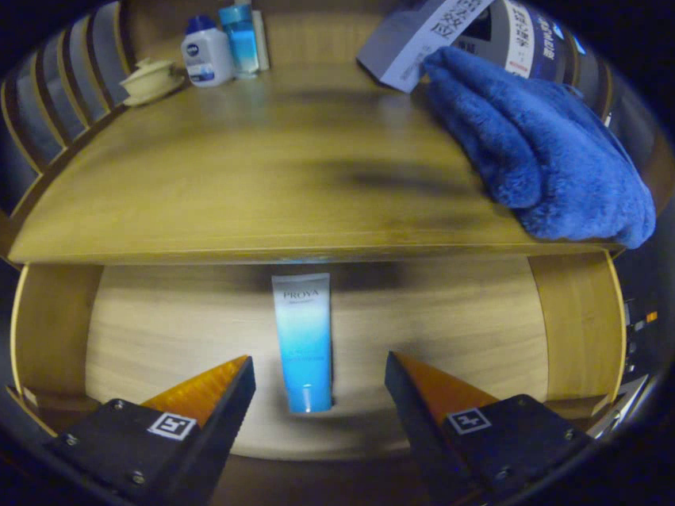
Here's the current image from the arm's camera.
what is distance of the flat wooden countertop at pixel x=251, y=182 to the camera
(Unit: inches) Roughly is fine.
Approximately 5 inches.
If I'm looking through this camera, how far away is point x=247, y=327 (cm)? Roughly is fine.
Approximately 20 centimetres.
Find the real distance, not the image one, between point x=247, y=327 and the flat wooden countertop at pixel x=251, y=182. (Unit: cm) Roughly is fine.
Approximately 14 centimetres.
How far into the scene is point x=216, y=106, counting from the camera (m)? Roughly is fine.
Approximately 0.18 metres.
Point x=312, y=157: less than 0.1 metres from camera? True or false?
False.
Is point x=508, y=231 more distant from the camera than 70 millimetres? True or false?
True.
